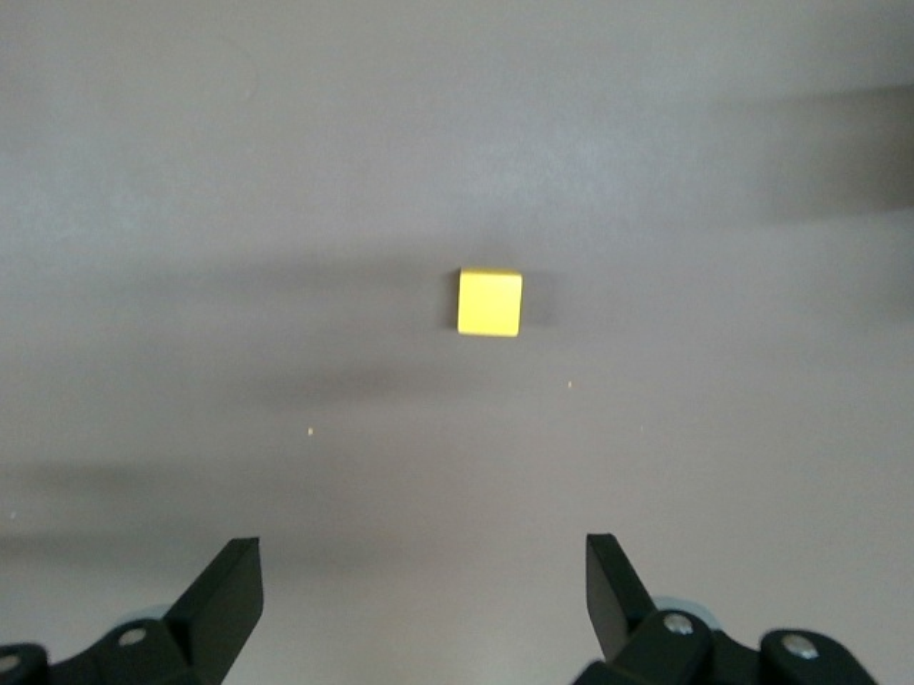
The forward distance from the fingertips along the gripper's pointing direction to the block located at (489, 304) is 0.294m.
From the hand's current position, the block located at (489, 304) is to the right.
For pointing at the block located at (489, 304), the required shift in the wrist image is up.
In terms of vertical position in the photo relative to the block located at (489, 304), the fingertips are further down.
